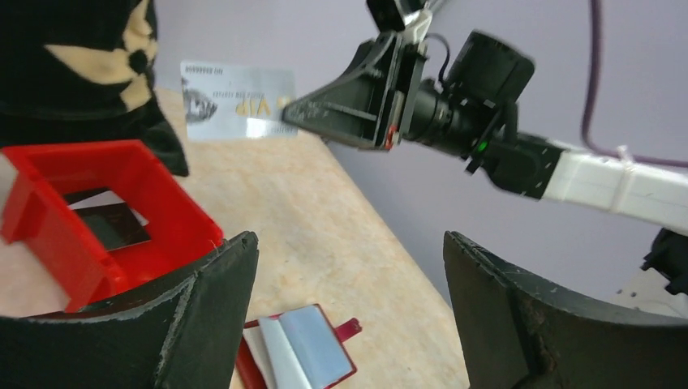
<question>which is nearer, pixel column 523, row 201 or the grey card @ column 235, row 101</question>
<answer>The closer one is the grey card @ column 235, row 101.</answer>
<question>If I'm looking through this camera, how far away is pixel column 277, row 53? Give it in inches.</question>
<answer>The camera is 29.6 inches from pixel column 277, row 53.</answer>
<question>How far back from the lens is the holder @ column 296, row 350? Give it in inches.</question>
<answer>Somewhere near 15.9 inches.</answer>
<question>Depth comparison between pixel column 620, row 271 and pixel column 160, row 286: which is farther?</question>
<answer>The farther one is pixel column 620, row 271.</answer>
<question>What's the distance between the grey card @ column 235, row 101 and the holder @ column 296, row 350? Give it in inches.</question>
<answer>It comes to 11.4 inches.</answer>
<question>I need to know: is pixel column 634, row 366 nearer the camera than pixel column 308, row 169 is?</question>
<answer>Yes</answer>
